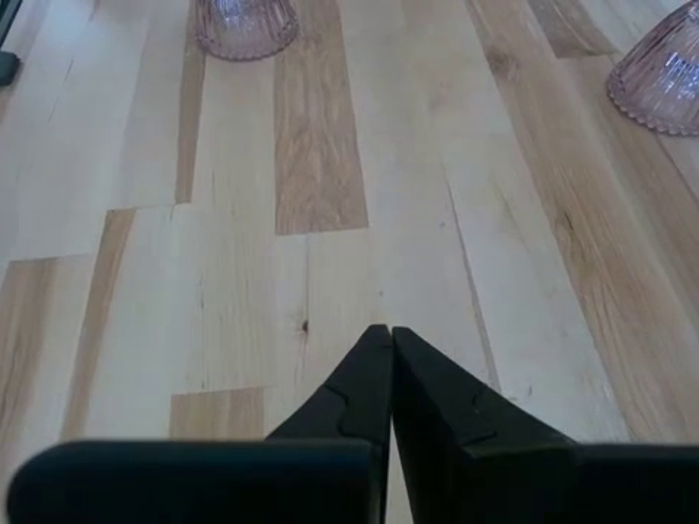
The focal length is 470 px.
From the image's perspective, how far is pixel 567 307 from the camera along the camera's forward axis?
20.7 cm

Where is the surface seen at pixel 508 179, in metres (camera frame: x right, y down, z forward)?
(0.082, -0.042, 0.245)

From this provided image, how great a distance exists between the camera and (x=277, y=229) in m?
0.234

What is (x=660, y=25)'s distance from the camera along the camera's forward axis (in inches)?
9.96

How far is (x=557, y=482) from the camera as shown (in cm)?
3.7

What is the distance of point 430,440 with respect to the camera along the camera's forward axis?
7.2cm

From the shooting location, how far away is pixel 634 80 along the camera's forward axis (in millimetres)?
261

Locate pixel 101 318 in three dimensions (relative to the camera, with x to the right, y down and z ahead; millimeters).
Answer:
(-112, 25, 211)

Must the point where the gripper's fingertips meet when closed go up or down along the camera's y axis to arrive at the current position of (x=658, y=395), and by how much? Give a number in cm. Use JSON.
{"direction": "down", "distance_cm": 3.4}

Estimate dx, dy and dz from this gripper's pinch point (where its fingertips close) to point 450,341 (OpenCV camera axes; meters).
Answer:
(0.033, 0.014, 0.092)

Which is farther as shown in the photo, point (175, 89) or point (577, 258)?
point (175, 89)

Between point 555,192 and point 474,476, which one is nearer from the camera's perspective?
point 474,476

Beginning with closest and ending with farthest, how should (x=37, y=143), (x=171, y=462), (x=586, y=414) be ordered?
(x=171, y=462), (x=586, y=414), (x=37, y=143)

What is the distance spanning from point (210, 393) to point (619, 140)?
245 mm

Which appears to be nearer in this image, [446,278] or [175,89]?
[446,278]

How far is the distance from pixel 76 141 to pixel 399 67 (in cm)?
19.6

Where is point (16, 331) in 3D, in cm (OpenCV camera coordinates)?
(-14.9, 3.1, 20.9)

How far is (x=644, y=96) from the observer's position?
25.7 cm

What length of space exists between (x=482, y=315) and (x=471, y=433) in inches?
5.97

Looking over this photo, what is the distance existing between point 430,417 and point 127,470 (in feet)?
0.156

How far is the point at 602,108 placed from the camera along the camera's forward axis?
0.270 m

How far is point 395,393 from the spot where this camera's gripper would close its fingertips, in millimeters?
22

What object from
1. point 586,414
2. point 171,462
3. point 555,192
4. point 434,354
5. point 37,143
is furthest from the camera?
point 37,143

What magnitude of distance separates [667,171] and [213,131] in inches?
9.68

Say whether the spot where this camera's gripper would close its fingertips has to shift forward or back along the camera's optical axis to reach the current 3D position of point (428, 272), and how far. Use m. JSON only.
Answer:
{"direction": "forward", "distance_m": 0.109}

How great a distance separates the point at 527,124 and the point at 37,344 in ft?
0.883

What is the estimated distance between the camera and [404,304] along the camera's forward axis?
0.210 metres
